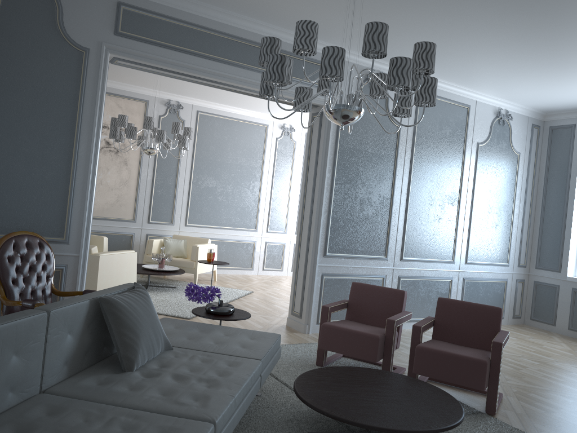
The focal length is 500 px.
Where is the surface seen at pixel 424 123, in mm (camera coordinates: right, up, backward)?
(1473, 919, -5432)

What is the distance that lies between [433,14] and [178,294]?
13.7 ft

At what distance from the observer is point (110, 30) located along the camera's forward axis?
12.3 feet

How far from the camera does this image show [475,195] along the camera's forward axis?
592 centimetres

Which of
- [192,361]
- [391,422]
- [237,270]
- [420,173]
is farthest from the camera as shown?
[237,270]

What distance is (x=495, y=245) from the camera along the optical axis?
6145mm

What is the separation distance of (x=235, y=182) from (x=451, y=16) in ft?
16.7

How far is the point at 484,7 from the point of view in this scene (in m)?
3.58

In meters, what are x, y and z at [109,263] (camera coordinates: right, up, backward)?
(-1.76, -0.54, -4.89)

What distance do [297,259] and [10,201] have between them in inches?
101

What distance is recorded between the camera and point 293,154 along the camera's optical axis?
29.0 ft

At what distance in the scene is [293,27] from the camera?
4.35 m

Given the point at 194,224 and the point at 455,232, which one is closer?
the point at 455,232

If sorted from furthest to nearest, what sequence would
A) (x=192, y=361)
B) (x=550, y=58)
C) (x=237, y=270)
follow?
(x=237, y=270), (x=550, y=58), (x=192, y=361)

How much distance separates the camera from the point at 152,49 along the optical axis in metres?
3.91

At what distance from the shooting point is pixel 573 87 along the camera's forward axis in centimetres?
522

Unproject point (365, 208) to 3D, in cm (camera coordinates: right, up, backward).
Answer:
(79, -1, -508)

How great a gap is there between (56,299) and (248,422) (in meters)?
1.84

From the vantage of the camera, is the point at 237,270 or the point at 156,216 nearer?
the point at 156,216

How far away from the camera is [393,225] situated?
5274mm

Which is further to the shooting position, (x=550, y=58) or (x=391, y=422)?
(x=550, y=58)

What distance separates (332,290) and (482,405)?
74.1 inches

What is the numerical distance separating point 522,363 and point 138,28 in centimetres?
434
